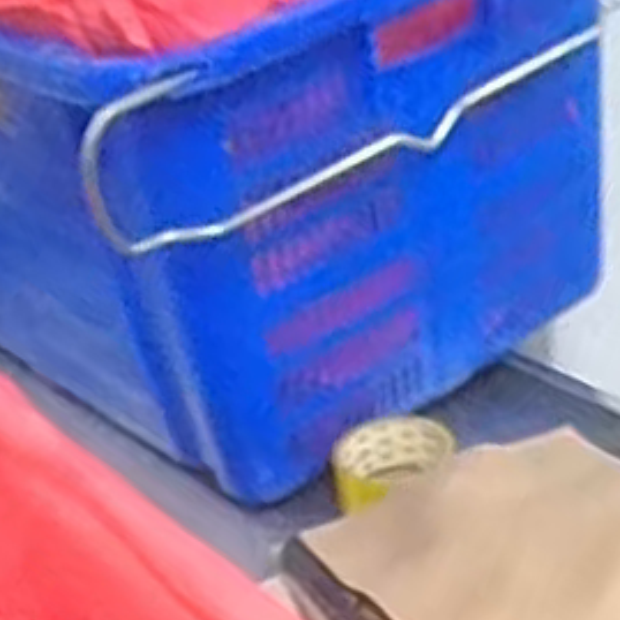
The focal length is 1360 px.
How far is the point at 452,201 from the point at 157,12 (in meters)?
0.295

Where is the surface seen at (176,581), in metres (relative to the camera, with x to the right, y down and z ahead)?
(-0.057, 0.117, 0.582)

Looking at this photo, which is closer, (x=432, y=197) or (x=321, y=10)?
(x=321, y=10)

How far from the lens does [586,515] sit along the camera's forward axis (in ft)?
2.966

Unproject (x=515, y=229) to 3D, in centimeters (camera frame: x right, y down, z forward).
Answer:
(15.9, -6.2, 105.3)

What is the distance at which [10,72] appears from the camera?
917 mm

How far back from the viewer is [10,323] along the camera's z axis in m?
1.232

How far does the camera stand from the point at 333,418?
1.011m

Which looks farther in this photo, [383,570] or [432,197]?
[432,197]

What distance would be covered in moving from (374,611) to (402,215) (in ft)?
0.938

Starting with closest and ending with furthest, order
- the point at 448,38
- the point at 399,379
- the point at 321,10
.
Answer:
the point at 321,10 < the point at 448,38 < the point at 399,379

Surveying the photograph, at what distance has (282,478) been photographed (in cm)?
100.5

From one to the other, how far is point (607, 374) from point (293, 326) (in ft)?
3.789

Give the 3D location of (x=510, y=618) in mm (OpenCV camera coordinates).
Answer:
(122, 187, 811)

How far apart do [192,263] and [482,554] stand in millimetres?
263

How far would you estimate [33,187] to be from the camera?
3.376ft

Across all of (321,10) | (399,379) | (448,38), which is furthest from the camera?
(399,379)

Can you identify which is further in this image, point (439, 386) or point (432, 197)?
point (439, 386)

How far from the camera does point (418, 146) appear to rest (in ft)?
3.046

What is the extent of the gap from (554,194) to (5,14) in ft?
1.444

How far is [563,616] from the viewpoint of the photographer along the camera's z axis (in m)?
0.811

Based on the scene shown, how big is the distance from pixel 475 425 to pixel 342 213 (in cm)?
26.5

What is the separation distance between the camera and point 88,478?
635 mm
